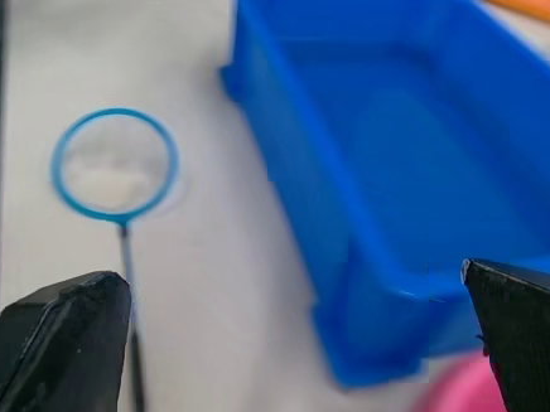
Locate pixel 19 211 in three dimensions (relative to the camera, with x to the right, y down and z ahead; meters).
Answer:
(-0.145, 0.003, 0.276)

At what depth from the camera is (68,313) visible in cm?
6.9

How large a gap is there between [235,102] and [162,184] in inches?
3.81

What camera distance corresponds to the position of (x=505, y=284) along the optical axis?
83 mm

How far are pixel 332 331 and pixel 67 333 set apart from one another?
18.5cm

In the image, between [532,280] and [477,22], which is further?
[477,22]

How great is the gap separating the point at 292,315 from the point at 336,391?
4.5 cm

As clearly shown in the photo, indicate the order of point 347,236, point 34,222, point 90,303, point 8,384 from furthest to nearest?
point 34,222
point 347,236
point 90,303
point 8,384

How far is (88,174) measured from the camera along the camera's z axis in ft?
0.995

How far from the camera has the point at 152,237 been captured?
0.276 meters

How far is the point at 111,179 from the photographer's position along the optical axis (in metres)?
0.303

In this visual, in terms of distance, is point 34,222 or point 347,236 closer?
point 347,236

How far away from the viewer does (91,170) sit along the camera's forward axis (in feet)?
1.004

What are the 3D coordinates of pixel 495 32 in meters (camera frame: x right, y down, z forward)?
(0.151, -0.119, 0.346)

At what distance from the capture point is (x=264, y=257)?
27.8cm

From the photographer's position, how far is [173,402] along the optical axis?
0.215 m

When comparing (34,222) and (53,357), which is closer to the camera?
(53,357)

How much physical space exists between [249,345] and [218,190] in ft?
0.352

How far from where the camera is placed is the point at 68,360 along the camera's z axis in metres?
0.064

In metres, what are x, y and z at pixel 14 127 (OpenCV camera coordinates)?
(-0.172, -0.052, 0.326)

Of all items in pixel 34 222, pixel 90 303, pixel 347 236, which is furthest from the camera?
pixel 34 222

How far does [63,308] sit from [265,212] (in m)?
0.234

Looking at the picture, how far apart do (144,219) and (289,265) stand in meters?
0.087
